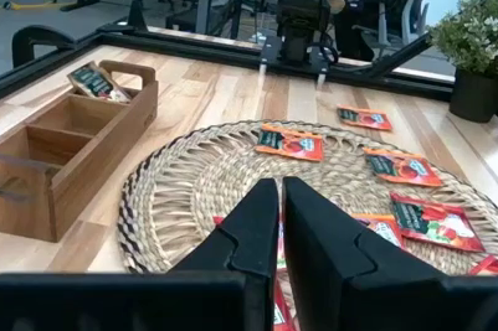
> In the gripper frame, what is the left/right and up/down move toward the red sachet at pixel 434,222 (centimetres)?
Right by 18.6 cm, down by 17.7 cm.
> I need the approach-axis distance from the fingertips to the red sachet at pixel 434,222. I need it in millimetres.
261 mm.
